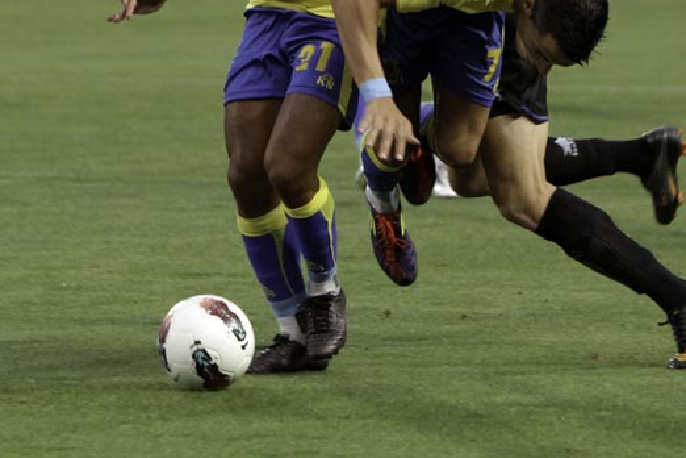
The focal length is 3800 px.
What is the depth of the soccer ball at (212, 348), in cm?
1064.1
